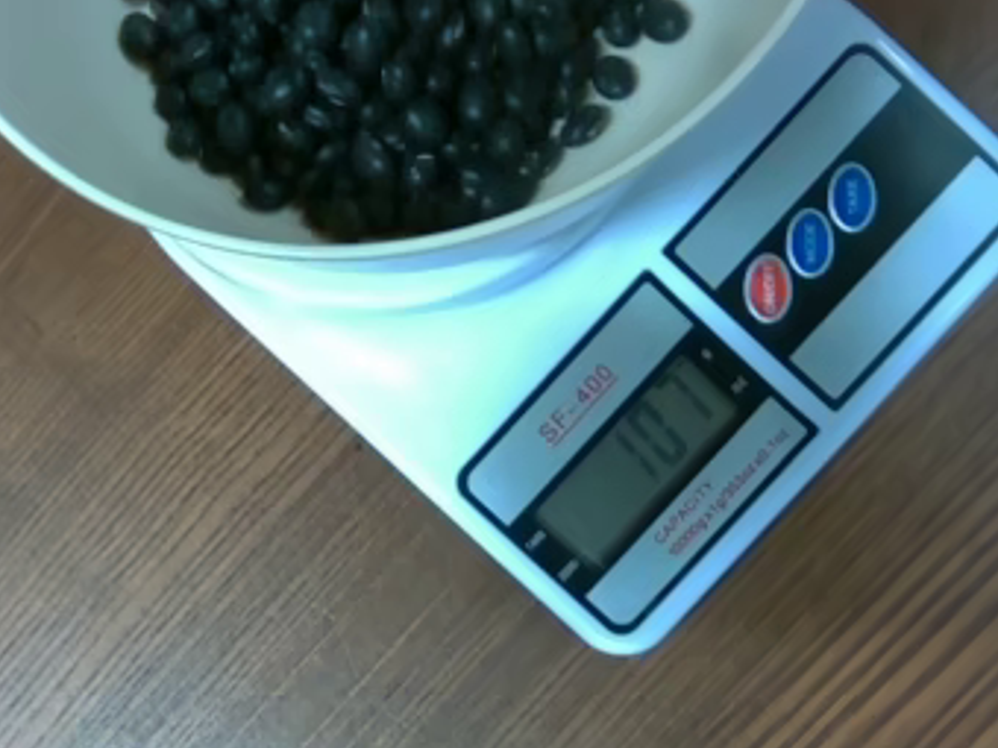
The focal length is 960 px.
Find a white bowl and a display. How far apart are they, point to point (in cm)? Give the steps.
White bowl: pixel (19, 7), depth ≈ 18.5 cm
Display: pixel (644, 456), depth ≈ 22.3 cm
Offset across the image ≈ 15.6 cm
Depth offset = 22.3 − 18.5 = 3.8 cm
Distance = √(offset across the image² + depth offset²) = √(15.6² + 3.8²) = 16.1 cm
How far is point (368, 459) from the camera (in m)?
0.250
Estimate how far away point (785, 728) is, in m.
0.236
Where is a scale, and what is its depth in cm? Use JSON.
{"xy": [612, 409], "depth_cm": 22.3}
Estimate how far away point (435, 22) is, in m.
0.197
